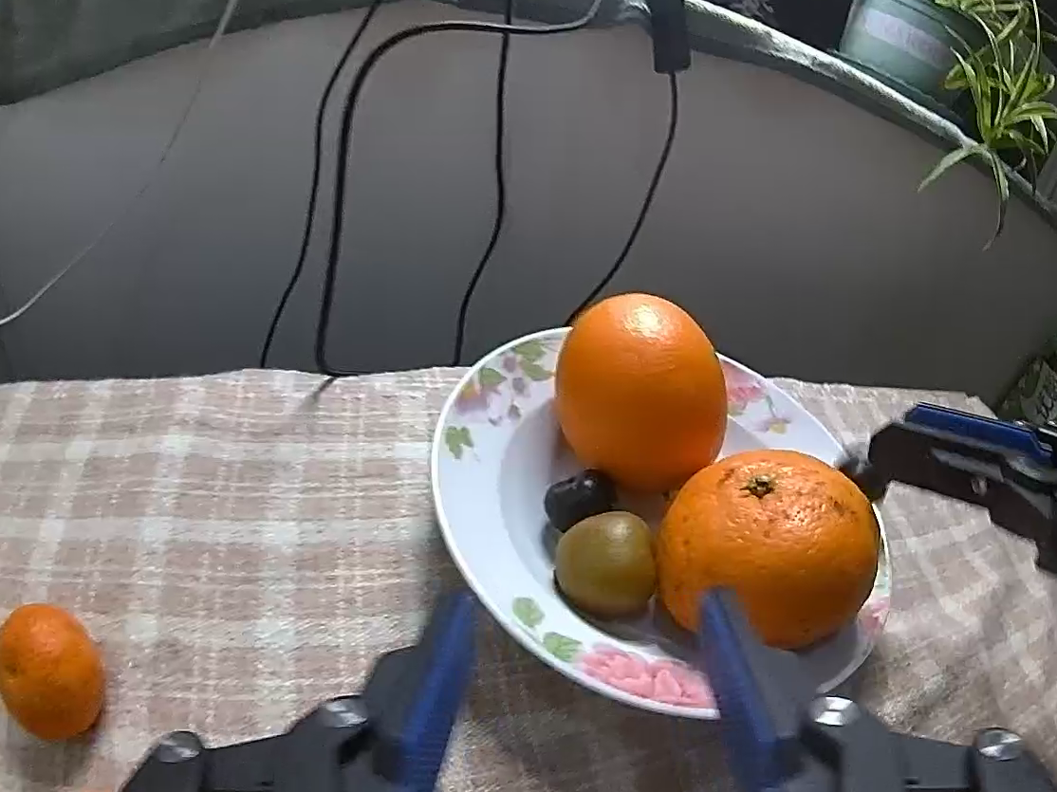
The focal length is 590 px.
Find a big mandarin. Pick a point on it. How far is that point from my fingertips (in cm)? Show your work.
Where the fingertips would meet: pixel (588, 604), depth ≈ 13.1 cm
Big mandarin: pixel (639, 371), depth ≈ 19.2 cm
Forward = object depth − fingertip depth = 19.2 − 13.1 = 6.1 cm
Right of the fingertips ≈ 1.7 cm
Down from the fingertips ≈ -6.2 cm
Straight-line distance = √(forward² + right² + down²) = √(6.1² + 1.7² + (-6.2)²) = 8.9 cm
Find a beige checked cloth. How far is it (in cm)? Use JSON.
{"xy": [238, 533], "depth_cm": 17.3}
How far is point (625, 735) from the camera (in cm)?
16.5
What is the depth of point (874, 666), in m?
0.205
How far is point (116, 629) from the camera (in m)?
0.133
